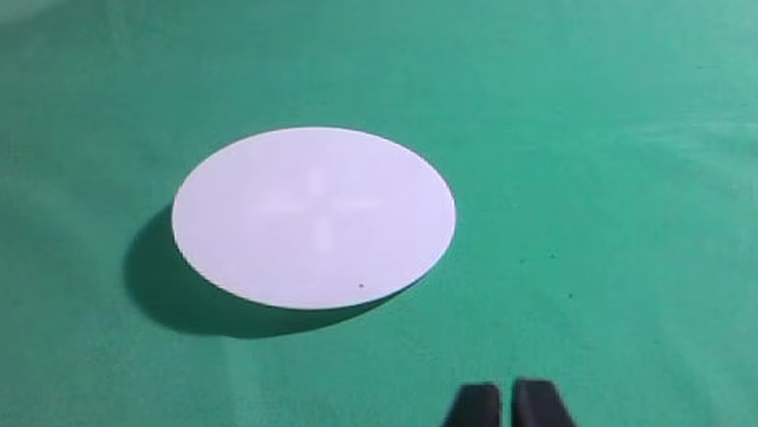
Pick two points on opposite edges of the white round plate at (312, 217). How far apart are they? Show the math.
True span ≈ 11.8 cm
Edges: (172, 218), (454, 218)
Span in pixels = 454 − 172 = 282 px
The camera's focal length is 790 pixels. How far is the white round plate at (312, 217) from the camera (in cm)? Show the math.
Depth = focal length × true span ÷ span in pixels = 790 × 11.8 ÷ 282 = 33.1 cm
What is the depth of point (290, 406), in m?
0.276
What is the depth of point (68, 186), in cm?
37.5
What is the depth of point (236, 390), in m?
0.282
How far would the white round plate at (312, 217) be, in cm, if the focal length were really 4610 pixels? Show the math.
Depth = focal length × true span ÷ span in pixels = 4610 × 11.8 ÷ 282 = 192.9 cm
